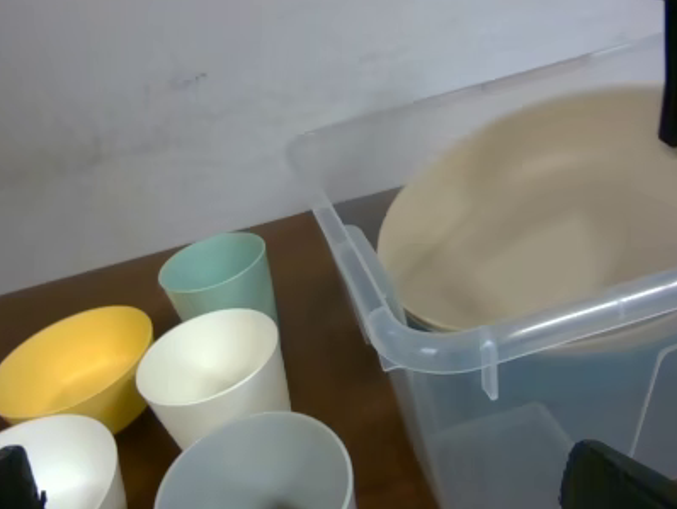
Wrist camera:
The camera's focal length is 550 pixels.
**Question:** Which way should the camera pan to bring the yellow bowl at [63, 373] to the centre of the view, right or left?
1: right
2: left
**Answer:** 2

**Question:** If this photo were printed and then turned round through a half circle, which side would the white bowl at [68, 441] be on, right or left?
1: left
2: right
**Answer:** 2

